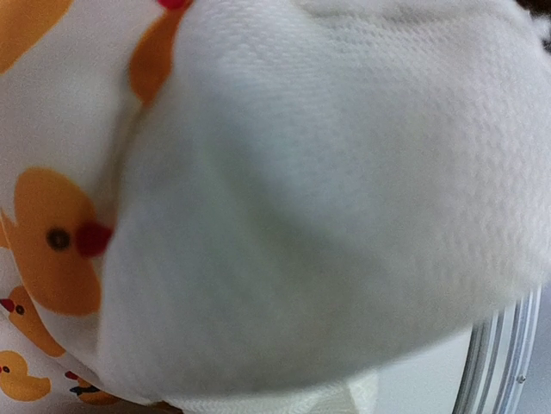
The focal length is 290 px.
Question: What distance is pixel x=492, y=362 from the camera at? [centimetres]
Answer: 20.3 cm

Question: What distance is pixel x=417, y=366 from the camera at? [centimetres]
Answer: 20.6 cm

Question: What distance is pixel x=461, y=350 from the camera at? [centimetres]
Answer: 21.2 cm

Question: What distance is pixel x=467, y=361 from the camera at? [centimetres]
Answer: 21.1 cm

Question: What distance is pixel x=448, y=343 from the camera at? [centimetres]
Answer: 21.2 cm

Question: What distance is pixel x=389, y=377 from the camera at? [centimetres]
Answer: 20.3 cm

